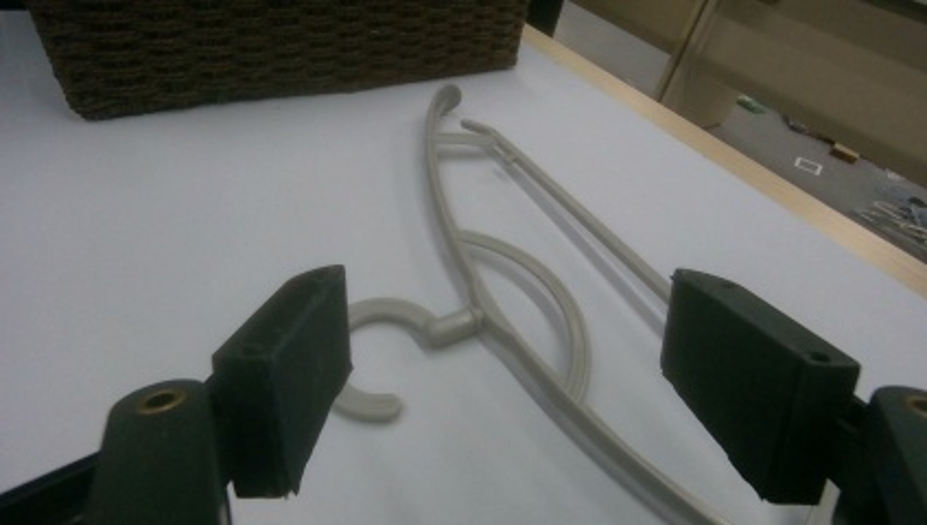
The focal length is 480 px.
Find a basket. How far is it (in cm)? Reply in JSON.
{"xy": [145, 55], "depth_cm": 31.3}
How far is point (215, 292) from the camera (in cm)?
23.6
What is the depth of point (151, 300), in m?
0.226
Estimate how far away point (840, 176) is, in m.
1.923
